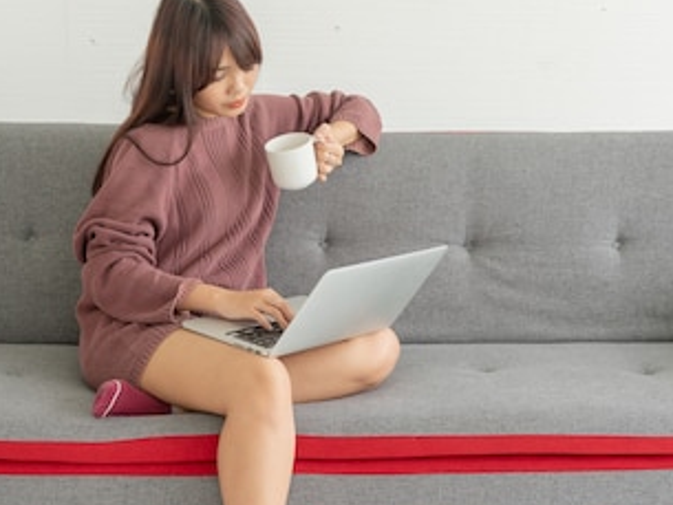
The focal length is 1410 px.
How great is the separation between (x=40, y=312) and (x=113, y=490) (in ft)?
1.98

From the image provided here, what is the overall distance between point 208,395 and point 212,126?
0.55m

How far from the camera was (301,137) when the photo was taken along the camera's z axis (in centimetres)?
243

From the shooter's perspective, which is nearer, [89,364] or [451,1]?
[89,364]

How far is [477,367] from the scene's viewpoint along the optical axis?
2587 millimetres

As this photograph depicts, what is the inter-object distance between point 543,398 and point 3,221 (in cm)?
113

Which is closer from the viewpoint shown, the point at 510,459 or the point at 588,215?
the point at 510,459

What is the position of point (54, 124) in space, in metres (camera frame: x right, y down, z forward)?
(-0.56, -0.26, 2.84)

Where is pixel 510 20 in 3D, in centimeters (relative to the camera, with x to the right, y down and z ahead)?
(40, -53, 325)

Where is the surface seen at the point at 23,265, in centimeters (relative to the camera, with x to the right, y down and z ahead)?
(-61, 3, 278)

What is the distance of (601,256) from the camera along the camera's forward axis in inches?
109

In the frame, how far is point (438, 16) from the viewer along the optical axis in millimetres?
3249

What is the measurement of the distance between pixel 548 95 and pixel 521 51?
120mm

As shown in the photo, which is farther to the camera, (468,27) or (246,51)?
(468,27)

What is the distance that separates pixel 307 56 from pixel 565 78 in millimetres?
598

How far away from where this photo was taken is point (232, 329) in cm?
239

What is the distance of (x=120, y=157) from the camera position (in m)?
2.54

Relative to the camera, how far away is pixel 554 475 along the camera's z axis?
2.28m

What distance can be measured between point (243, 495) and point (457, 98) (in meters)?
1.37

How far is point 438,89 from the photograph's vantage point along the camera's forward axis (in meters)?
3.28

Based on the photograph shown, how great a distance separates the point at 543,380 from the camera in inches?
96.4
